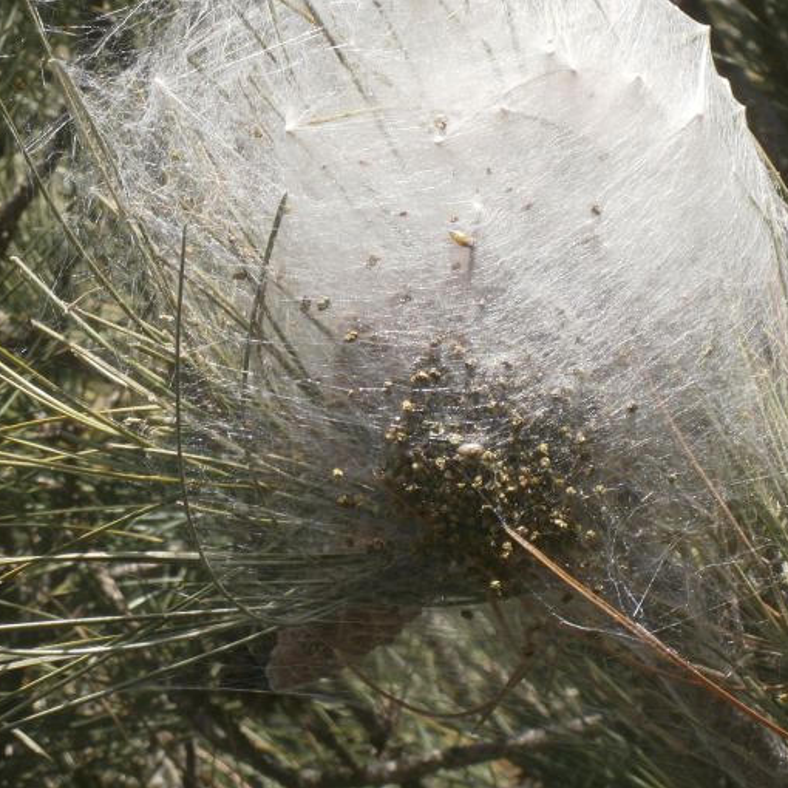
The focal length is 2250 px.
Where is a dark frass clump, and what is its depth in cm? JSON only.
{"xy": [485, 465], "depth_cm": 44.4}
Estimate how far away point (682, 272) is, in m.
0.465
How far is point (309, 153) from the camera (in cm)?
47.0
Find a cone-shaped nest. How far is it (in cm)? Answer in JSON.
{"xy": [479, 283], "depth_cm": 45.9}
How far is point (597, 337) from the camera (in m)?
0.459
